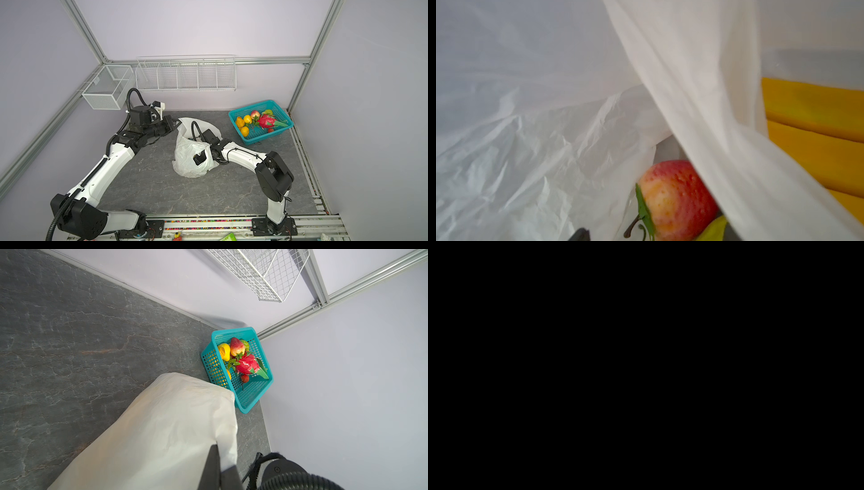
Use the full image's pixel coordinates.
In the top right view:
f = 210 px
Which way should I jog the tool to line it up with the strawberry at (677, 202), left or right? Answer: right
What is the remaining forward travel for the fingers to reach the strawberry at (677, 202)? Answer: 4.5 cm
